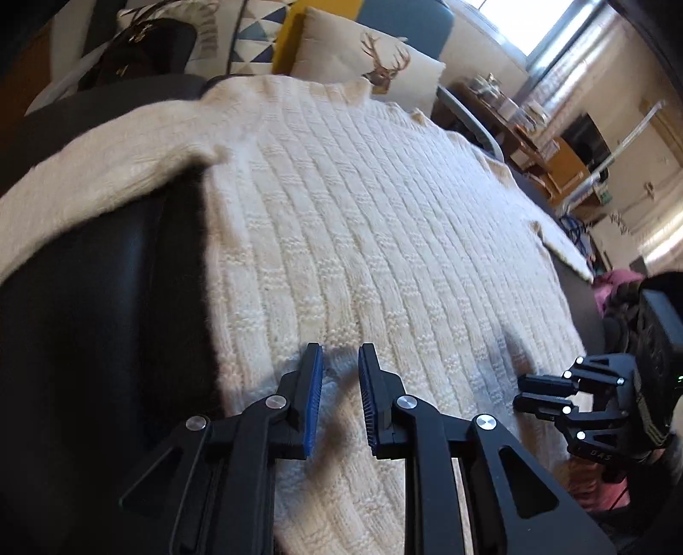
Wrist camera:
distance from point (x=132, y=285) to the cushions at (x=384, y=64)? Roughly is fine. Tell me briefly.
The distance is about 847 mm.
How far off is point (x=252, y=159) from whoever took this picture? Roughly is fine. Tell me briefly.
Roughly 166 mm from the viewpoint.
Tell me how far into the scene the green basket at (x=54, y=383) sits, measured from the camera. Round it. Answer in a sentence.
I'd need a view that shows the green basket, and this one doesn't.
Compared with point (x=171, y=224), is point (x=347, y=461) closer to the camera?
Yes
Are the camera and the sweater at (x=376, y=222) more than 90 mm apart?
Yes
